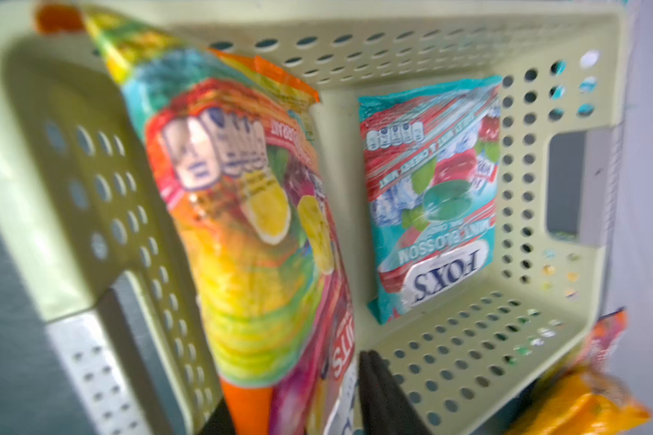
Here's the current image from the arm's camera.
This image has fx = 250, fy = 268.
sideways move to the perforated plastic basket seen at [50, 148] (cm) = 6.4 to the left
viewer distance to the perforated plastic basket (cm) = 6.2
